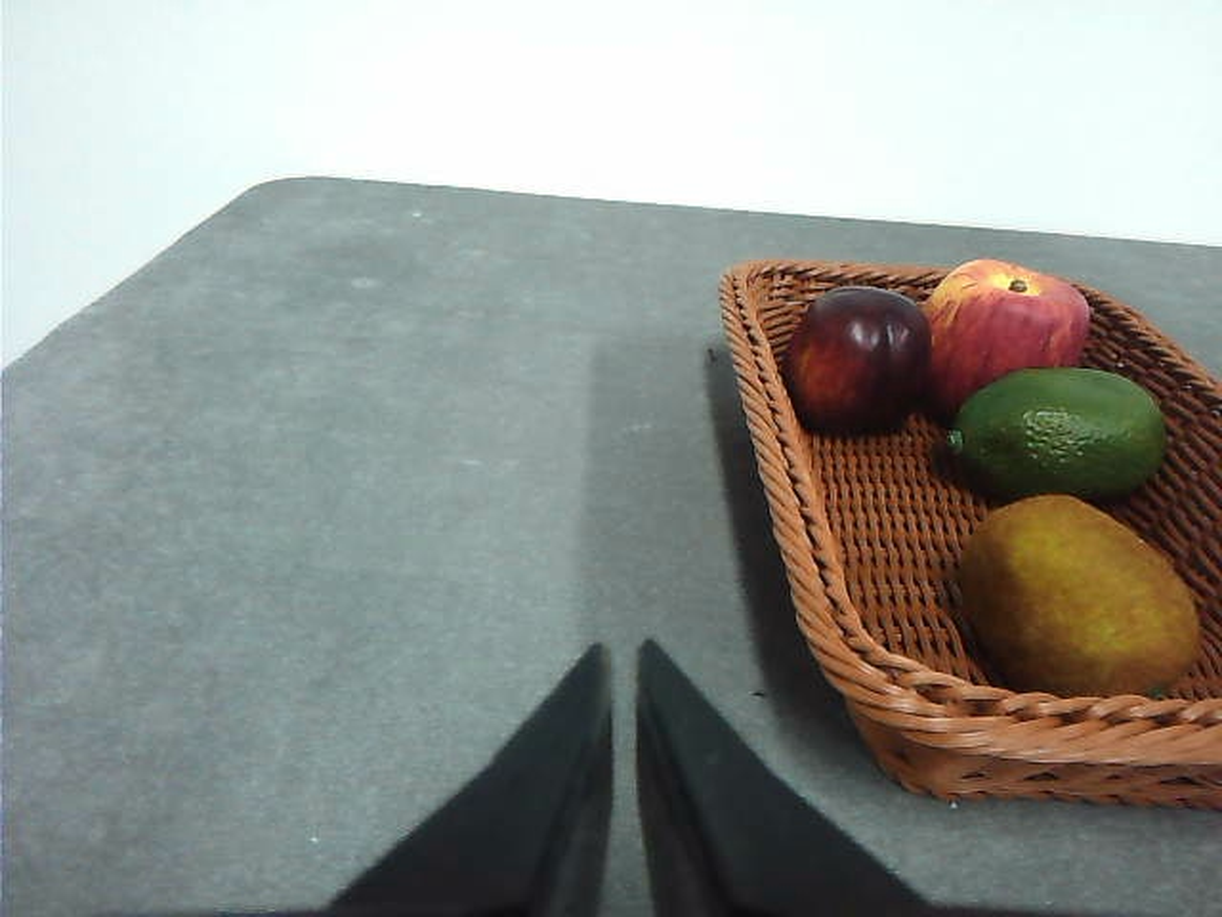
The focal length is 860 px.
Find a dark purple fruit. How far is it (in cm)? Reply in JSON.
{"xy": [858, 356], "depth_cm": 36.5}
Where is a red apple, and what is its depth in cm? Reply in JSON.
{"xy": [1003, 325], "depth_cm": 36.6}
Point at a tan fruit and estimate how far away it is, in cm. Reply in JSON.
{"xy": [1079, 598], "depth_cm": 24.5}
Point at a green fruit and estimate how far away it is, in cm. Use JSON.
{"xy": [1060, 432], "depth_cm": 32.8}
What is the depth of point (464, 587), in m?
0.305
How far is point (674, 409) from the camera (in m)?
0.425
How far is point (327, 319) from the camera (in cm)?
47.9
